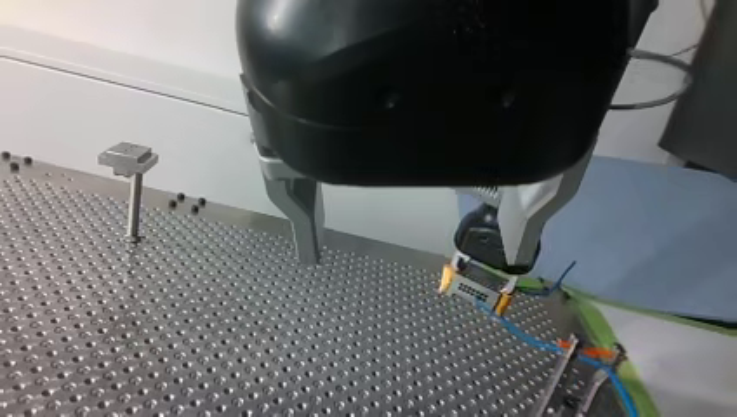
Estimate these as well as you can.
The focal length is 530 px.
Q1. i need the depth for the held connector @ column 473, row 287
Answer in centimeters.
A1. Along the camera's viewing axis, the held connector @ column 473, row 287 is 47.6cm out.

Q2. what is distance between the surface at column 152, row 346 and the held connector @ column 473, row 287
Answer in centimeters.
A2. The direct distance between the surface at column 152, row 346 and the held connector @ column 473, row 287 works out to 28.4cm.

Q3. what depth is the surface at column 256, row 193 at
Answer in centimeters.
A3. The distance between the lens and the surface at column 256, row 193 is 123.7cm.

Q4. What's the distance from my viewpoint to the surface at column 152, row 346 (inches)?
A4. Relative to the camera, the surface at column 152, row 346 sits at a depth of 17.8in.

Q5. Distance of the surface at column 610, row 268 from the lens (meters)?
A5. Along the camera's viewing axis, the surface at column 610, row 268 is 0.872m out.

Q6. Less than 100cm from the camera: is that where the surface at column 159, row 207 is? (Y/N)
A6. Y

